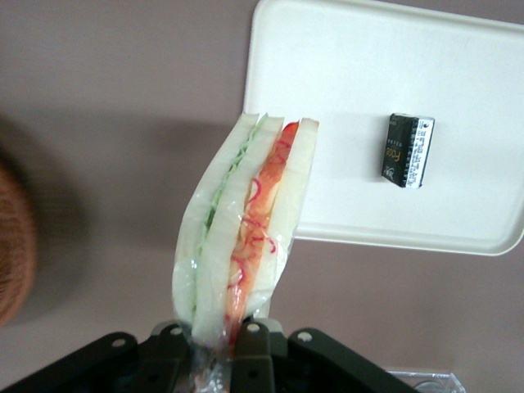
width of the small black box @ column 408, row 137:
46 millimeters
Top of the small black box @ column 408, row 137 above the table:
57 millimeters
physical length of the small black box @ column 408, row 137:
72 millimeters
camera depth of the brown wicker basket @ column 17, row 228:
329 millimeters
